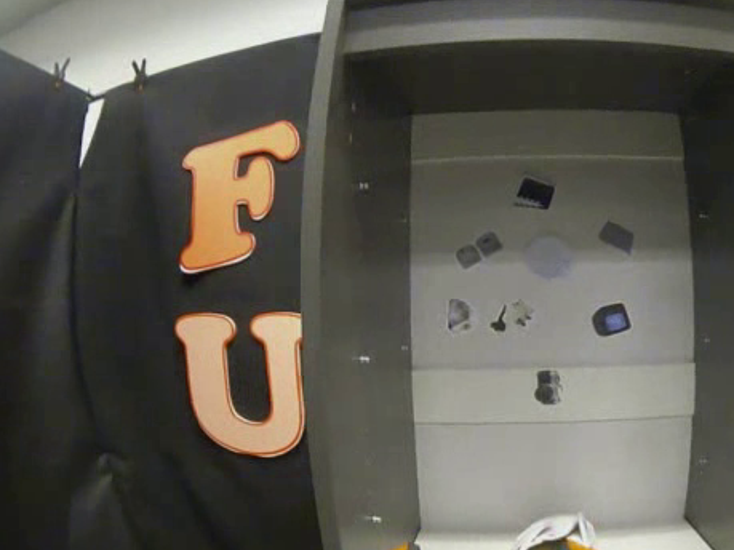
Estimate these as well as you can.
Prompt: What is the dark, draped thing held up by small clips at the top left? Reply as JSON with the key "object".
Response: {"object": "black curtain"}

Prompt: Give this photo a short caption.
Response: Open cabinet beside black curtain

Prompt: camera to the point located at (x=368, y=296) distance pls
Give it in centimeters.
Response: ~47.0 cm.

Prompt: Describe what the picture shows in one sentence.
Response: A dark-framed cabinet with small cutout pictures scattered over its pale back panel stands next to a black cloth bearing large orange letters.

